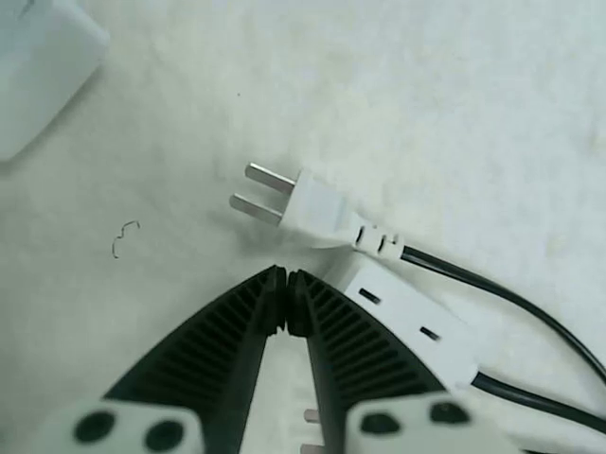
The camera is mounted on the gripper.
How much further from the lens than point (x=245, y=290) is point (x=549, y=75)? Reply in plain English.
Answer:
Point (x=549, y=75) is farther by 21 mm.
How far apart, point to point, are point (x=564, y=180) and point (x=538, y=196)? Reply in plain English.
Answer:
Around 10 mm.
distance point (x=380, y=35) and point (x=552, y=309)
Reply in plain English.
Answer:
Around 111 mm, point to point.
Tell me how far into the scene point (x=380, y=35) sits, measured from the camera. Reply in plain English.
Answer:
Somewhere near 140 mm.
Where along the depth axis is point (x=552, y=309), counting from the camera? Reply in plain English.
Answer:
Depth: 150 mm.
